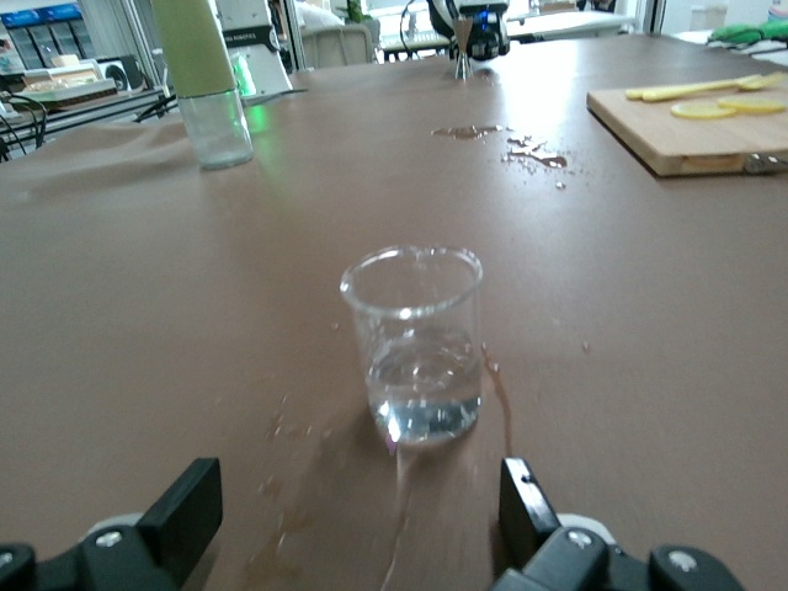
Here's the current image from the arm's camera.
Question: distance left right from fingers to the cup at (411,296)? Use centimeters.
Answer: 1.7 to the right

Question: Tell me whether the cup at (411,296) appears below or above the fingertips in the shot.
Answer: above

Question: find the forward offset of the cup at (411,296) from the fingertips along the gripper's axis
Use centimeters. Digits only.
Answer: 4.1

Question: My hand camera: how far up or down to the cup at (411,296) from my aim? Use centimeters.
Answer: 5.6 up

